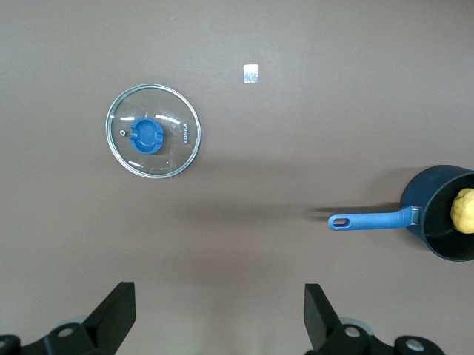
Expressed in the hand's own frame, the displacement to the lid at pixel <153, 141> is 14 cm to the left, 10 cm up and 33 cm forward.
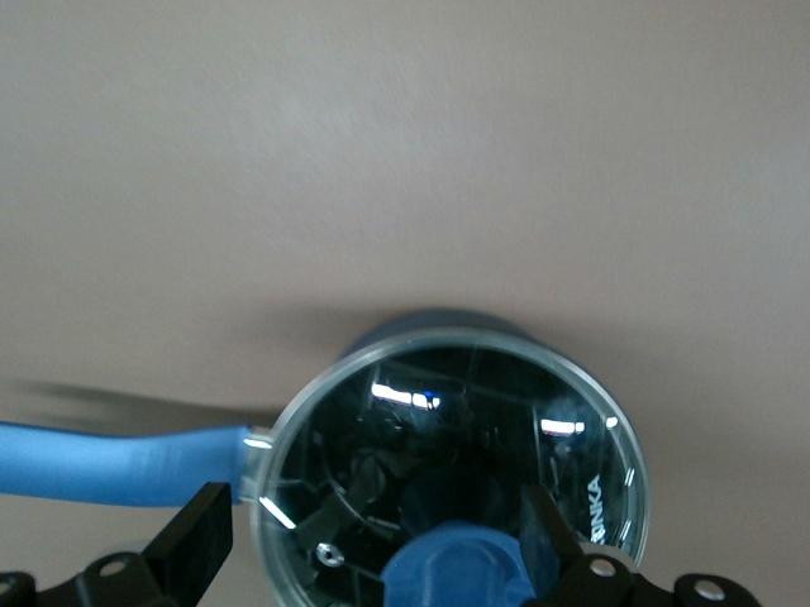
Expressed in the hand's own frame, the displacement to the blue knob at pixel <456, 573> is 3 cm to the right, 3 cm down and 0 cm back.
